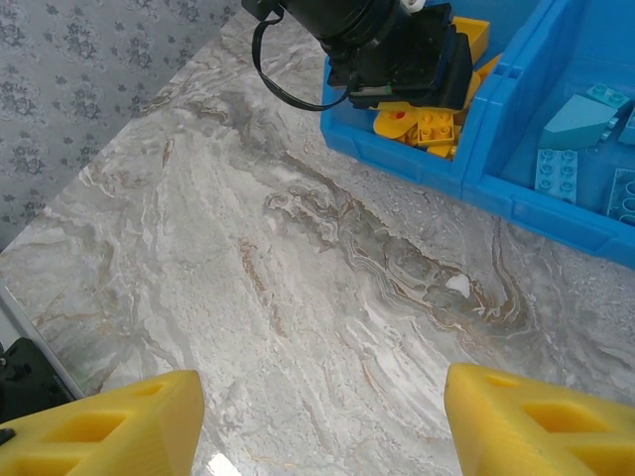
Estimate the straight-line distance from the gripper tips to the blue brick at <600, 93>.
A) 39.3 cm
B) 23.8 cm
A)
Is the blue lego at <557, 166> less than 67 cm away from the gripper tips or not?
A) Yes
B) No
A)
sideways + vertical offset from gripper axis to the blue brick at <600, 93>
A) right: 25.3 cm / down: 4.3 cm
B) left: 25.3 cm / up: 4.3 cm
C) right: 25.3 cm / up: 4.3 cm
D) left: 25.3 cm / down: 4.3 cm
C)
